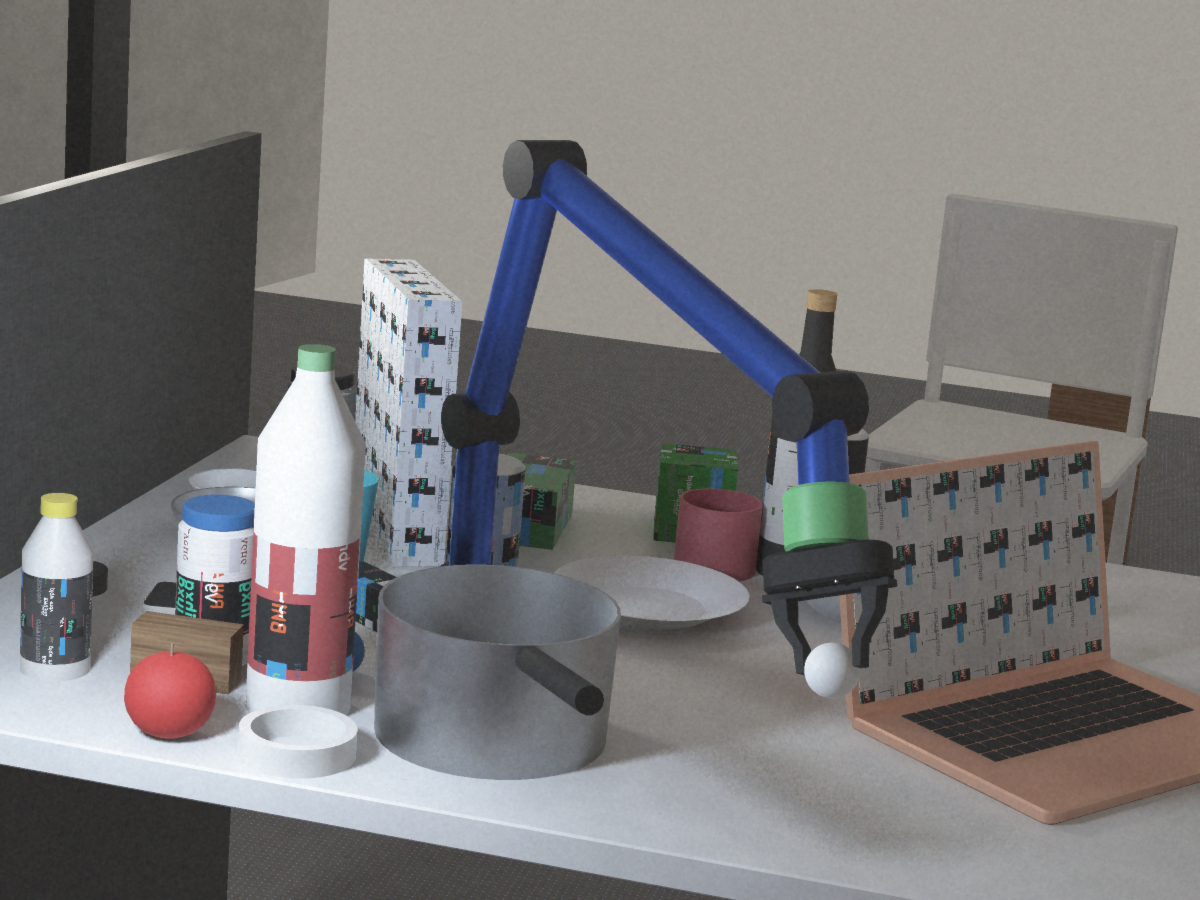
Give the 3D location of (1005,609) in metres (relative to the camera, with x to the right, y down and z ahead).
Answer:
(0.373, 0.147, 2.106)

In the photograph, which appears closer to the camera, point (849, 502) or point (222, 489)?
point (849, 502)

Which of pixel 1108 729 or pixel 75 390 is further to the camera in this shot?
pixel 75 390

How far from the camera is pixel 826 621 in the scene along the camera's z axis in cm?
226.6

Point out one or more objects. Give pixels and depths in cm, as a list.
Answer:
- plate (660, 590): 230.3 cm
- ball (831, 670): 173.7 cm

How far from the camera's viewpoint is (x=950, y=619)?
2.062 meters

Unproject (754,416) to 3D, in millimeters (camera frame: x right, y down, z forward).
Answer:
(405, -88, 5993)

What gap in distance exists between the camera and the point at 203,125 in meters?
6.601

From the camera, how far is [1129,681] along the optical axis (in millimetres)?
2136

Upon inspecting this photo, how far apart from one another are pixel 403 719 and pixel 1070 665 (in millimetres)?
684

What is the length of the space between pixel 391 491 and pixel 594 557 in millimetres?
235

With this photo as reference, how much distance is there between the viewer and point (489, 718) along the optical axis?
180.7 centimetres

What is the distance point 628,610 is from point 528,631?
26.2cm

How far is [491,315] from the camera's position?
2.105 meters

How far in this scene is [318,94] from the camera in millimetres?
7182

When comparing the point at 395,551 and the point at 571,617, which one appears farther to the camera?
the point at 395,551

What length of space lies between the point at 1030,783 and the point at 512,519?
0.653 meters

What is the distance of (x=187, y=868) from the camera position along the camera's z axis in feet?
9.102
